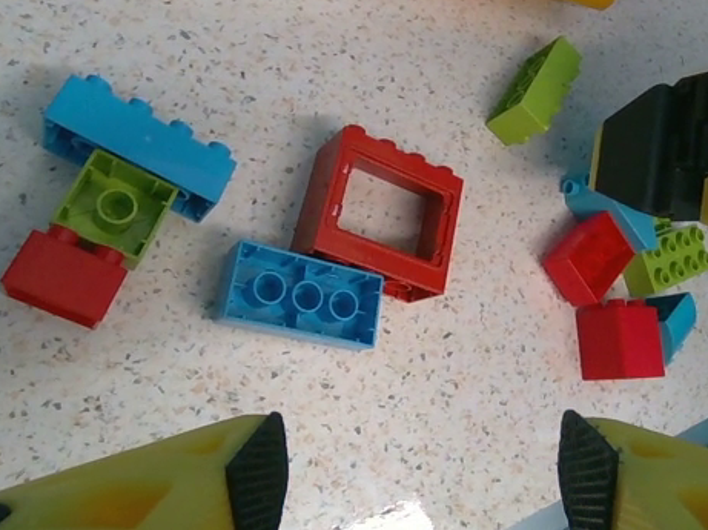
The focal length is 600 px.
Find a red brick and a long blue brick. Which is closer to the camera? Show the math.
Red brick: pixel (63, 275), depth ≈ 19.1 cm
Long blue brick: pixel (140, 145), depth ≈ 21.2 cm
Compare the depths: 19.1 < 21.2
Closer to the camera: red brick
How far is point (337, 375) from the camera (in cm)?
26.2
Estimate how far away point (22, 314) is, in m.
0.208
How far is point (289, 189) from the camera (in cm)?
27.1
